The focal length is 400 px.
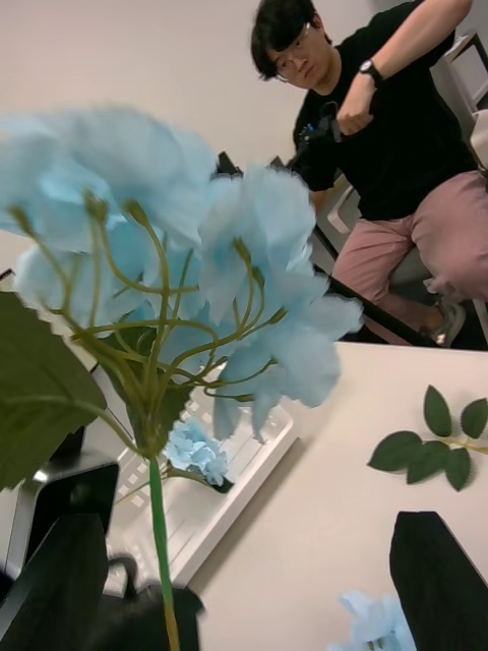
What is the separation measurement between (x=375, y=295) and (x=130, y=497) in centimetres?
99.1

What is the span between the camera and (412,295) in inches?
55.37

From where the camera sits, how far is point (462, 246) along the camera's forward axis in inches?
44.38

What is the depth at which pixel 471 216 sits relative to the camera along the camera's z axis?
1140 mm

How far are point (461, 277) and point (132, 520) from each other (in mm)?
1057

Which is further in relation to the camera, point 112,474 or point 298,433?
point 298,433

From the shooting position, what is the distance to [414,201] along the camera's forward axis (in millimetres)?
1264

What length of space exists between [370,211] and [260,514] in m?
1.138

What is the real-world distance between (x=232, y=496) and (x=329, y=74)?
1.121 m

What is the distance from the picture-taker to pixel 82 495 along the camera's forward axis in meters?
0.160

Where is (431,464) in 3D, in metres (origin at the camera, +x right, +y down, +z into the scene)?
(0.209, 0.149, 0.431)

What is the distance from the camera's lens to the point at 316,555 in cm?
44.8

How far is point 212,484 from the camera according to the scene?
0.644 metres

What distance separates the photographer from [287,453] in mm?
611

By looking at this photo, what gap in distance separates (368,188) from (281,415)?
975mm

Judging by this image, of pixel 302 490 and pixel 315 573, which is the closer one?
pixel 315 573

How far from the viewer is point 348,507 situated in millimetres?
467

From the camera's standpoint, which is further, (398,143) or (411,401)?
(398,143)

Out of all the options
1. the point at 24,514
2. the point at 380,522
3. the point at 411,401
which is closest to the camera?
the point at 24,514

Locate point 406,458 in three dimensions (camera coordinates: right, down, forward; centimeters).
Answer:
(19.2, 15.1, 45.6)

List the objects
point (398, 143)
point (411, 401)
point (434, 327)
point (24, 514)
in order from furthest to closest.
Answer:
point (434, 327) → point (398, 143) → point (411, 401) → point (24, 514)

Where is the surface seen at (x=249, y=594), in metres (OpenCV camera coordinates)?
(0.013, 0.317, 0.469)

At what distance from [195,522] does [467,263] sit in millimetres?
992
